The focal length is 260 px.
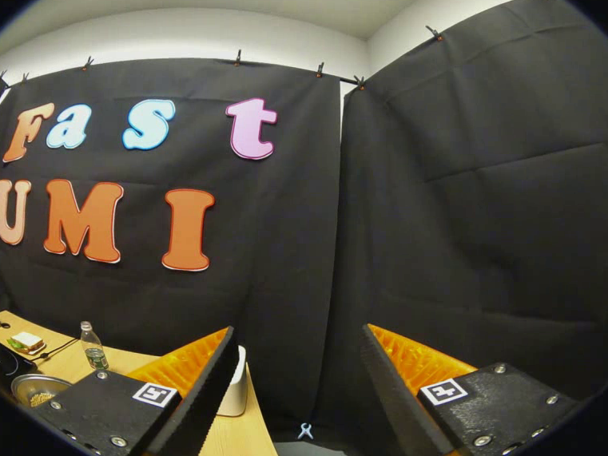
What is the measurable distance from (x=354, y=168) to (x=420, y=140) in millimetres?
294

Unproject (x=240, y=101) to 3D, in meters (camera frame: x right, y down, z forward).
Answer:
(-0.215, -0.488, 0.752)

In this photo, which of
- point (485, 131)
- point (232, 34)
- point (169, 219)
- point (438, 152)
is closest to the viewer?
point (485, 131)

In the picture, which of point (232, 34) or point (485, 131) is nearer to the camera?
point (485, 131)

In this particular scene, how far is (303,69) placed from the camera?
85.2cm

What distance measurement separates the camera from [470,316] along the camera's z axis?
15.58 inches

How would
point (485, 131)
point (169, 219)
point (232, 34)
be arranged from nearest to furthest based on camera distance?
point (485, 131)
point (169, 219)
point (232, 34)

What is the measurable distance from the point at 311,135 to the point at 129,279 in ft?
2.645

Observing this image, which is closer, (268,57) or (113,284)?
(113,284)

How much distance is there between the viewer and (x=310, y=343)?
0.783 meters

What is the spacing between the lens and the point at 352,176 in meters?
0.831

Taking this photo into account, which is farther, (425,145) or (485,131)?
(425,145)

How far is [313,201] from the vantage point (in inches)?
31.64

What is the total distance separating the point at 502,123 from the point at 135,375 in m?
0.612

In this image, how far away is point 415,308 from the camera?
0.537 metres

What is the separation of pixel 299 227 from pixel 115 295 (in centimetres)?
66.3

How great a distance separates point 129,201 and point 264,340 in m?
0.666

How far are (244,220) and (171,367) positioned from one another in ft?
2.270

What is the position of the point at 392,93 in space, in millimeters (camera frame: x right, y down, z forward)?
(291, -490, 677)

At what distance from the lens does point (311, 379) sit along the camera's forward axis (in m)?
0.785

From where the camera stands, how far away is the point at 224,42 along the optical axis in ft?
4.890

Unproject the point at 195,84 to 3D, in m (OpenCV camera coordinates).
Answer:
(-0.392, -0.586, 0.718)

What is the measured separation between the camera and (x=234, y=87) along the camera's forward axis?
29.83 inches
